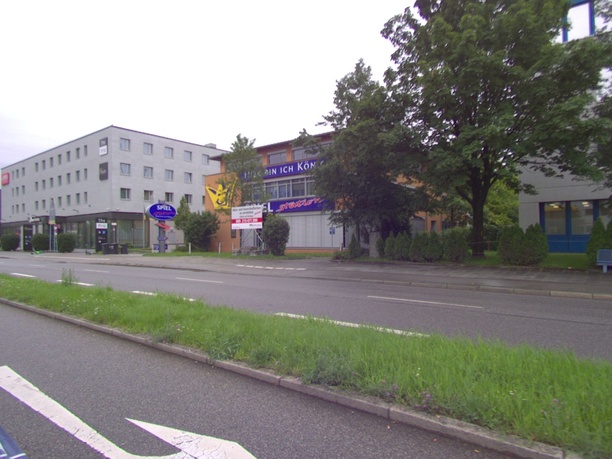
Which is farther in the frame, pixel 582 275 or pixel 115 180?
pixel 115 180

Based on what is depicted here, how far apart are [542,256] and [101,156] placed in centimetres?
5021

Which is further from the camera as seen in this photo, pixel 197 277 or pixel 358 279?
pixel 197 277

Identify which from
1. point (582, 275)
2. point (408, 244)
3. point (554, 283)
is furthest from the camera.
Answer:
point (408, 244)

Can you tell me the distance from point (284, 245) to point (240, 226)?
3.74m

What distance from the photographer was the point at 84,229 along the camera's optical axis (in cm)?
5240

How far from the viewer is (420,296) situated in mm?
10768

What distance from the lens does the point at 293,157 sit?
3656cm

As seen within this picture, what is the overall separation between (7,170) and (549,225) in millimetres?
88069

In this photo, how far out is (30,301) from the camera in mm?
8363

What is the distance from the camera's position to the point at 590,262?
15.1 meters

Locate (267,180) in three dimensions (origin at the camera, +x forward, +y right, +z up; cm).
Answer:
(3546, -352, 430)

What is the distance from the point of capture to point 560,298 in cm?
1060

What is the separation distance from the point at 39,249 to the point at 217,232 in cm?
2797

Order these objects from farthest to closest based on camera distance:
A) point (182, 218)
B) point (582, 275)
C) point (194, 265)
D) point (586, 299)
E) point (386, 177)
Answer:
point (182, 218) → point (194, 265) → point (386, 177) → point (582, 275) → point (586, 299)

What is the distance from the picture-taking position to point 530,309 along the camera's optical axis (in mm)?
8839

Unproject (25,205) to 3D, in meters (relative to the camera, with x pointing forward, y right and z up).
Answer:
(66.31, -48.85, 4.05)

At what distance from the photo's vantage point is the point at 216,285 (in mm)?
13859

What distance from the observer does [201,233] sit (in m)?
36.7

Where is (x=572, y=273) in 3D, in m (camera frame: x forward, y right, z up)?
(14.15, 9.47, -1.52)

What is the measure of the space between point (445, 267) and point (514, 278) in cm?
359

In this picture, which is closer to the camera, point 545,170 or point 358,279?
point 358,279

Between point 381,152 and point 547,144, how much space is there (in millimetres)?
6569
